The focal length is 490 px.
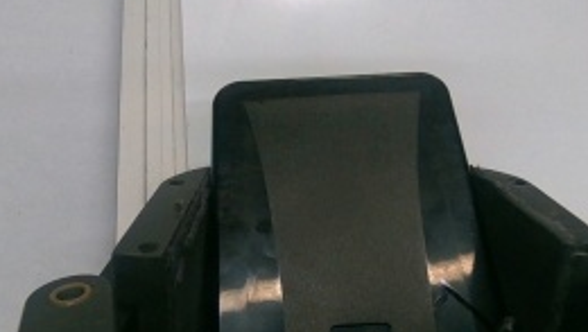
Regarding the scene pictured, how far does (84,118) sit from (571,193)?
5.44 inches

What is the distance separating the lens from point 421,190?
0.089m

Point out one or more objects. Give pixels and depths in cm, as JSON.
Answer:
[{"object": "eraser", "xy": [335, 256], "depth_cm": 8.2}]

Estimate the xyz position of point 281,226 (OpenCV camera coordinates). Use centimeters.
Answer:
(-0.2, 1.1, 8.5)

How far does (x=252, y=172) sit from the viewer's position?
0.091 metres

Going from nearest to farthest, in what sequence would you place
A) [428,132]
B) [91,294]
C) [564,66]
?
[91,294] < [428,132] < [564,66]

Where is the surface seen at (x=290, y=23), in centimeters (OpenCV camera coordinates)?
(-0.1, -4.5, 15.7)

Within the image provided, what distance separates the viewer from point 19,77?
0.477 ft

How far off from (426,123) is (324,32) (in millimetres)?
70

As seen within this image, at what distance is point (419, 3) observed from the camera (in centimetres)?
16.7

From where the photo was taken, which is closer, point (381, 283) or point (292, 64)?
point (381, 283)

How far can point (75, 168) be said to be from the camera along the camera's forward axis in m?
0.132

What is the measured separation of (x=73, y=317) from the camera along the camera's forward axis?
6.0 centimetres

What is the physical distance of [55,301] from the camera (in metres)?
0.063

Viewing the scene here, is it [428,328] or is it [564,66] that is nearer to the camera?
[428,328]

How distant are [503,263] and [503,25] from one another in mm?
111

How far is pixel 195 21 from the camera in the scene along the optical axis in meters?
0.154

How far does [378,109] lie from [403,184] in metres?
0.017
